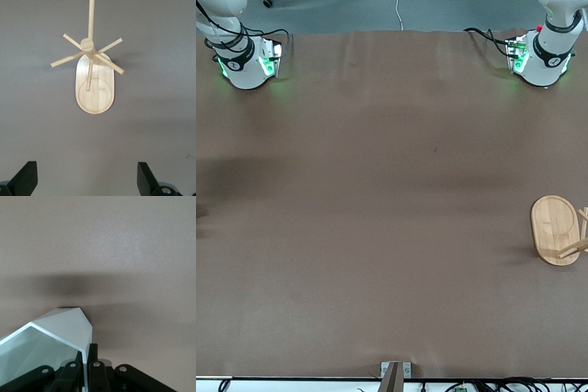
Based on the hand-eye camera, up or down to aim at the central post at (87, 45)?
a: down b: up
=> b: up
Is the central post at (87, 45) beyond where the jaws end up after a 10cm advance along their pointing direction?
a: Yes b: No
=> a: Yes
